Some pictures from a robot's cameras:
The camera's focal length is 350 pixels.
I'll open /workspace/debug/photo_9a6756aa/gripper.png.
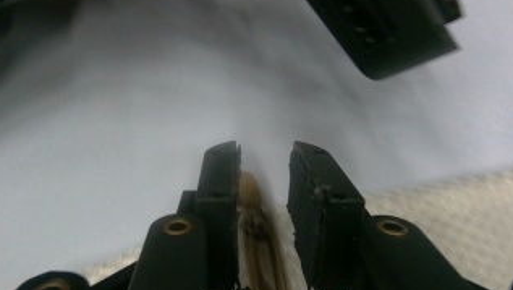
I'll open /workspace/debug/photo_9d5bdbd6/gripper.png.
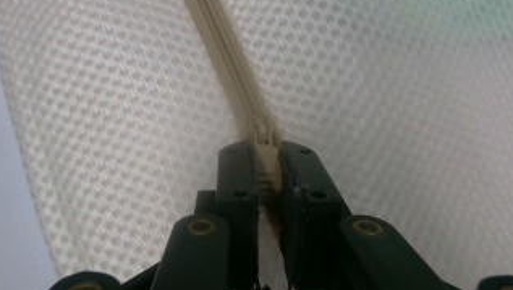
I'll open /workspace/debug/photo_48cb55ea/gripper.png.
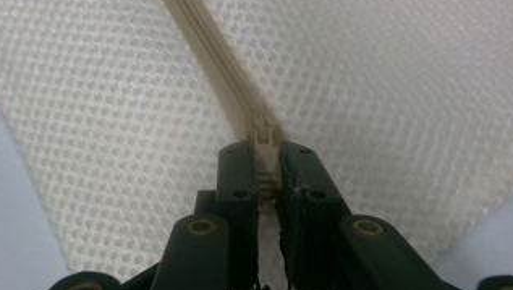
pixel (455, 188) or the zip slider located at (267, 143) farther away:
pixel (455, 188)
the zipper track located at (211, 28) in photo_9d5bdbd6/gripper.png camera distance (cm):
12.2
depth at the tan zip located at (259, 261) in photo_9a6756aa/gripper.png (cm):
11.2
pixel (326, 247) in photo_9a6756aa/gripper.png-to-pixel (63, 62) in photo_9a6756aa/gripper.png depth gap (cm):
8.3
